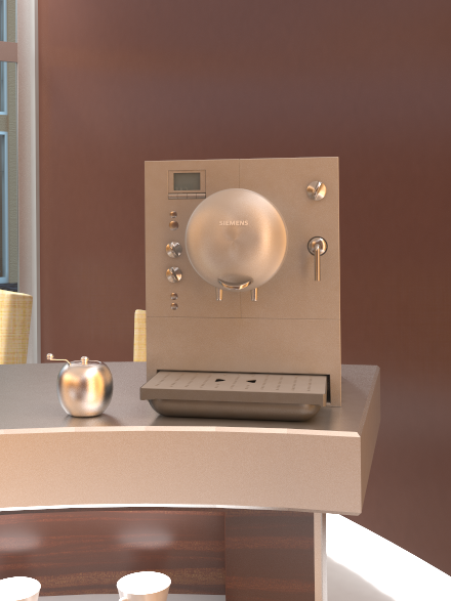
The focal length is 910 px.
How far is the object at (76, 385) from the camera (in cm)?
120.1
